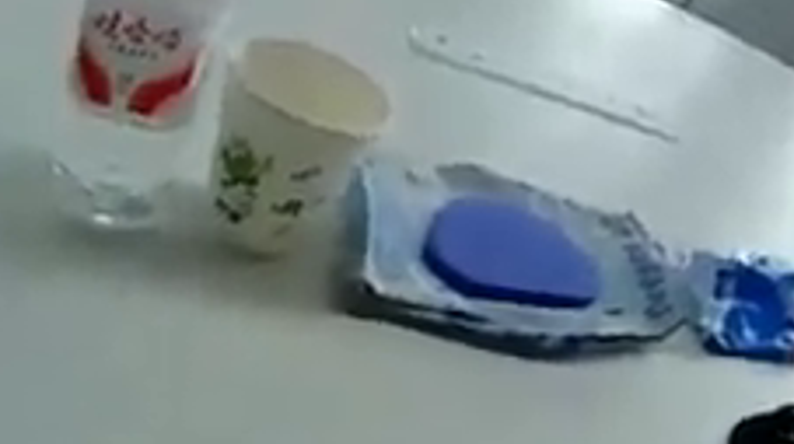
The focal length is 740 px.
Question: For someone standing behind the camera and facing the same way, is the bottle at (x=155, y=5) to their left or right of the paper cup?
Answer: left

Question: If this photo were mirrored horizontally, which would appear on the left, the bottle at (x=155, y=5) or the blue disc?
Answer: the blue disc

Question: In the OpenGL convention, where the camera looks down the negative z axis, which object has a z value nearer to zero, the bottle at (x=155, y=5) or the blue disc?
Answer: the bottle

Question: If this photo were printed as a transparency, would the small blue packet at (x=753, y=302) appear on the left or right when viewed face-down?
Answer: left

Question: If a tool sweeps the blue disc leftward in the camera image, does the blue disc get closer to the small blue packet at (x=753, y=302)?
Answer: no

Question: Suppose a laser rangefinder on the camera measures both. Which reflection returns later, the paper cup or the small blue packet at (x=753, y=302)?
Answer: the small blue packet

